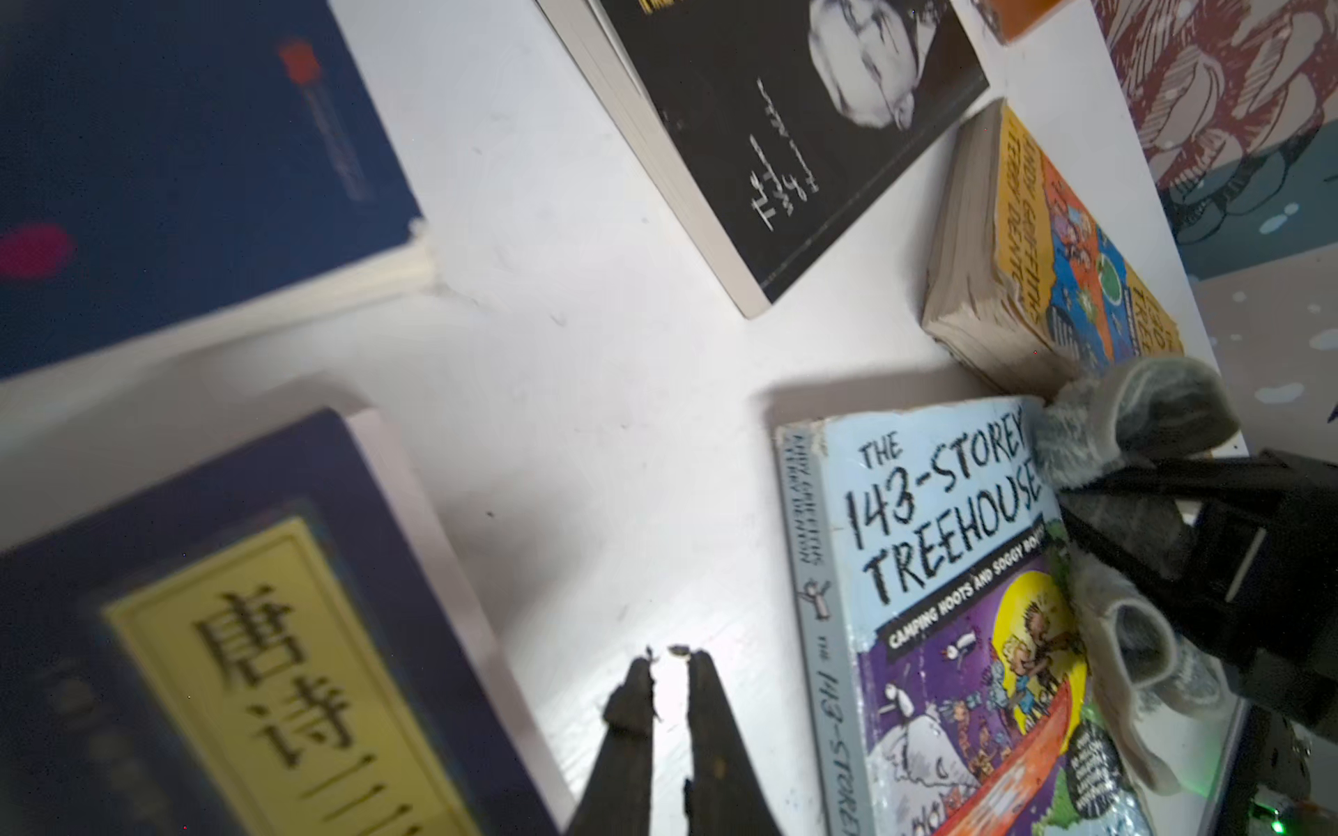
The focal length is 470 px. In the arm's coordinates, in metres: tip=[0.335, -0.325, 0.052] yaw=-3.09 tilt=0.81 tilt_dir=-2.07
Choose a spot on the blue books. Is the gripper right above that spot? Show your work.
Blue books: at (181, 166)
Where the gripper would land: (605, 635)
Offset right in the picture ≈ -0.091 m
Offset up in the picture ≈ 0.091 m
Picture right, in the arm's axes = (cos(yaw), sin(yaw)) = (cos(-3.09), sin(-3.09)) = (-0.999, -0.052)
Picture up, in the arm's axes = (-sin(yaw), cos(yaw)) = (0.052, -0.999)
Move = offset right · picture right + offset up · picture up = -0.091 · (-0.999, -0.052) + 0.091 · (0.052, -0.999) = (0.096, -0.086) m
Target = tip + move = (0.335, -0.325) + (0.096, -0.086) = (0.431, -0.411) m
Length of the move = √(0.096² + (-0.086)²) = 0.129 m
Lined up (within 0.02 m)? 0.129 ≥ 0.02, so no
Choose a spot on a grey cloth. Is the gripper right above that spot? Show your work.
Grey cloth: at (1145, 404)
Where the gripper would land: (605, 635)
Offset right in the picture ≈ 0.227 m
Offset up in the picture ≈ 0.071 m
Picture right, in the arm's axes = (cos(yaw), sin(yaw)) = (cos(-3.09), sin(-3.09)) = (-0.999, -0.052)
Picture up, in the arm's axes = (-sin(yaw), cos(yaw)) = (0.052, -0.999)
Move = offset right · picture right + offset up · picture up = 0.227 · (-0.999, -0.052) + 0.071 · (0.052, -0.999) = (-0.223, -0.083) m
Target = tip + move = (0.335, -0.325) + (-0.223, -0.083) = (0.112, -0.408) m
Length of the move = √((-0.223)² + (-0.083)²) = 0.238 m
Lined up (within 0.02 m)? 0.238 ≥ 0.02, so no
